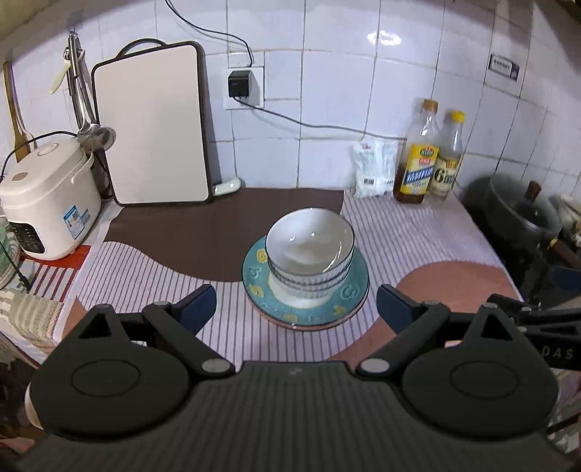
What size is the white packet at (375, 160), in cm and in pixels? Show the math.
True span: about 13.4 cm
Opposite edges: (375, 139), (375, 195)
Apparent span = 195 - 139 = 56 px
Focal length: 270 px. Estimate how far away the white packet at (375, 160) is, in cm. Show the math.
Depth = focal length * true span / apparent span = 270 * 13.4 / 56 = 64.6 cm
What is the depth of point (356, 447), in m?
0.035
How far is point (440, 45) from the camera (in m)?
0.437
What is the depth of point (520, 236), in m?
0.474
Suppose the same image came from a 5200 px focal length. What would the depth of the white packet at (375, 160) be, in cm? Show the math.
Depth = focal length * true span / apparent span = 5200 * 13.4 / 56 = 1244.3 cm
